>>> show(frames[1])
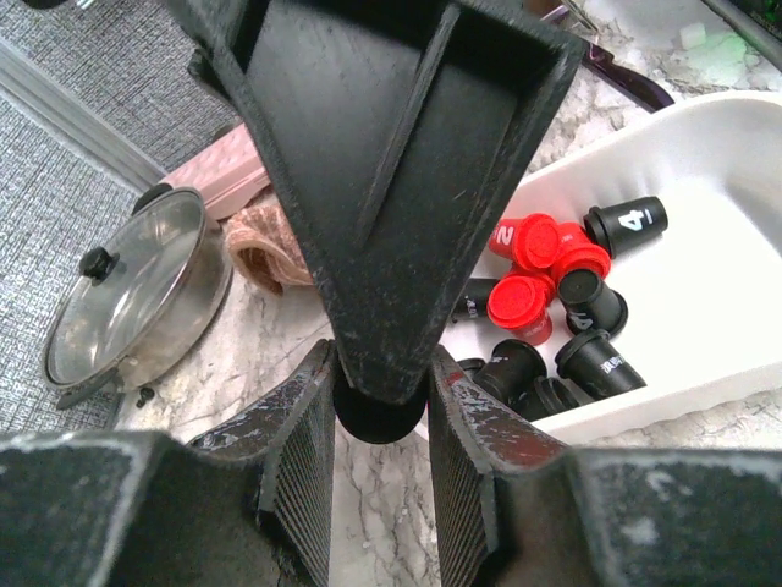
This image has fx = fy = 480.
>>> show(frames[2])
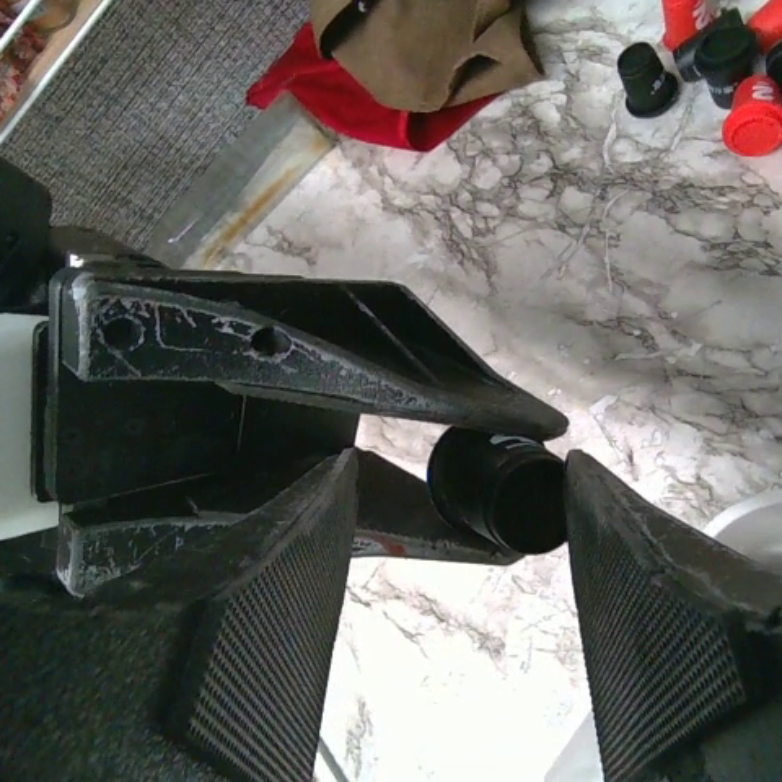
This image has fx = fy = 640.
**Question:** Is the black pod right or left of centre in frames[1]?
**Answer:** Right

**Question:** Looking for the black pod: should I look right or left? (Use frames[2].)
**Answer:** Right

